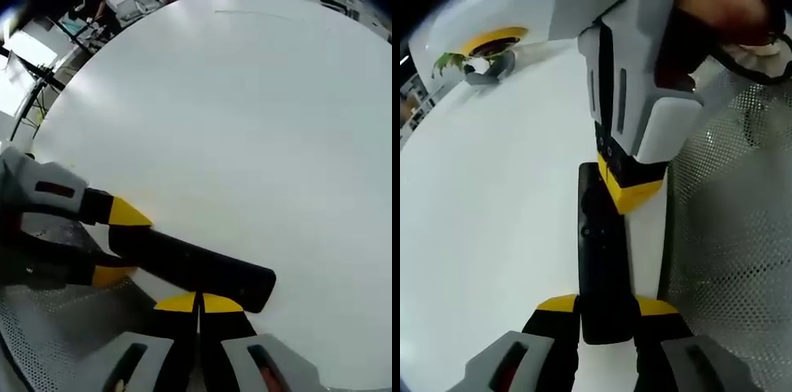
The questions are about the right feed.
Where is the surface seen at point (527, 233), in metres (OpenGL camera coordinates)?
(-0.063, -0.033, -0.148)

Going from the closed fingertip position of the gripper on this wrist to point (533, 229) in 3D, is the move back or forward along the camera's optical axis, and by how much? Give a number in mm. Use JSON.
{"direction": "forward", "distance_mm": 30}

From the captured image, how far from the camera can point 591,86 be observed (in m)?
0.084

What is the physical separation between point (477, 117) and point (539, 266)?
13.61 inches

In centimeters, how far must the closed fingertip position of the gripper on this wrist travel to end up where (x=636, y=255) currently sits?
3.0

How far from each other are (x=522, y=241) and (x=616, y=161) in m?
0.115

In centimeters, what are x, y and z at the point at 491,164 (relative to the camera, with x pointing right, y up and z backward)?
(-14.0, 4.4, -19.8)

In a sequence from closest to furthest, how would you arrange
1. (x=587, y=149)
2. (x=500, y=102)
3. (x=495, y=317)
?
(x=495, y=317), (x=587, y=149), (x=500, y=102)

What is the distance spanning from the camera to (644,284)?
11.8 centimetres

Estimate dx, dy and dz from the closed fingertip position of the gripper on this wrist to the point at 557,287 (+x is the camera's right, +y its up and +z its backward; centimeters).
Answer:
(-3.8, -1.3, -0.4)

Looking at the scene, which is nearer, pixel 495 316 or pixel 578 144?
pixel 495 316

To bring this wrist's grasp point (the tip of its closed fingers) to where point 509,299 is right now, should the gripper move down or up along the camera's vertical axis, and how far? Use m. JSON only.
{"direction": "down", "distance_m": 0.029}

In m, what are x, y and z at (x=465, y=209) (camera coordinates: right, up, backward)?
(-0.163, -0.013, -0.170)

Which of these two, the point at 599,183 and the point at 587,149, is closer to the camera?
the point at 599,183

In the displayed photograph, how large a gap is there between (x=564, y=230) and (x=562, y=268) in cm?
3.3

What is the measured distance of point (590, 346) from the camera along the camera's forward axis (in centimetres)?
9.7

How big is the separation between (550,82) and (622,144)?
1.120ft

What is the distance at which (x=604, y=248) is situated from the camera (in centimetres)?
11.6

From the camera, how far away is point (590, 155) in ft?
0.605

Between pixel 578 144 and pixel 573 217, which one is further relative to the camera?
pixel 578 144

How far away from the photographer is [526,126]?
0.225m

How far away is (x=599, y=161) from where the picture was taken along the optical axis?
122 mm

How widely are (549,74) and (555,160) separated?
0.297 meters

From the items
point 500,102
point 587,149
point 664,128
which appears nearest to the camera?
point 664,128

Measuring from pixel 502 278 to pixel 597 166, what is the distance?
0.435ft

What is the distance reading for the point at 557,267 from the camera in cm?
13.2

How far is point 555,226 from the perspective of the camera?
149 millimetres
